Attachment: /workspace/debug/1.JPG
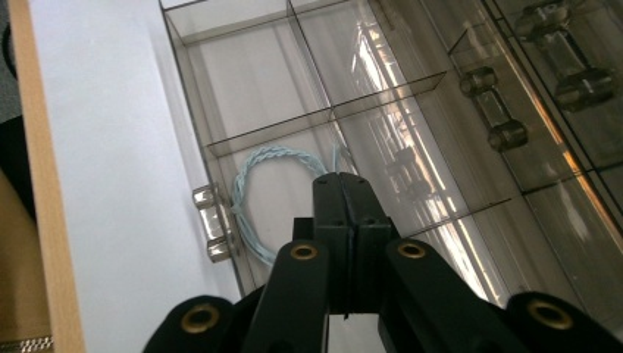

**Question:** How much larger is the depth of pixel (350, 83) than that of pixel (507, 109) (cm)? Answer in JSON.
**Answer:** {"result_cm": 6.1}

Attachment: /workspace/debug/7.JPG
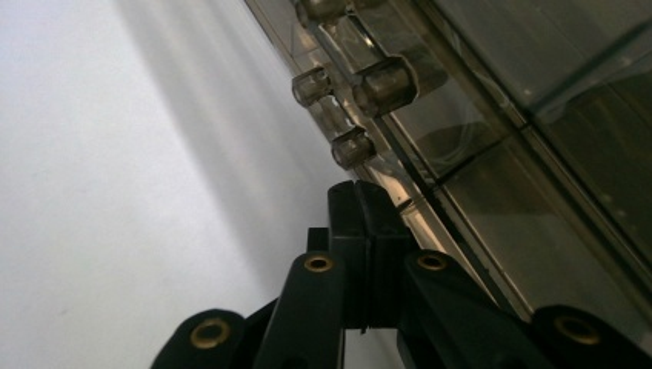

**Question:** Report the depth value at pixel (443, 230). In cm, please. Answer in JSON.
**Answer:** {"result_cm": 7.8}

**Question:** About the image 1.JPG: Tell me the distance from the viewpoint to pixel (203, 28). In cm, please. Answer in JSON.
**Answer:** {"result_cm": 18.9}

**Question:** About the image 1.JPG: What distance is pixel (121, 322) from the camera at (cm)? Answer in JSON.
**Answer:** {"result_cm": 14.8}

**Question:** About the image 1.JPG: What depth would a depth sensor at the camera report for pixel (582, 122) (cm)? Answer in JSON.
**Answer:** {"result_cm": 10.2}

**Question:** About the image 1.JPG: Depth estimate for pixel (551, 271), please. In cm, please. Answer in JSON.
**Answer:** {"result_cm": 13.2}

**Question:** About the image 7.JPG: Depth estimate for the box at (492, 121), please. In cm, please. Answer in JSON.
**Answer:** {"result_cm": 6.0}

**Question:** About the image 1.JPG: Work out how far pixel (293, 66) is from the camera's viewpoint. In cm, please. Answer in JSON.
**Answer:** {"result_cm": 18.7}

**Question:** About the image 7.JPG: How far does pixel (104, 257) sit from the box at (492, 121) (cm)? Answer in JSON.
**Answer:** {"result_cm": 11.8}

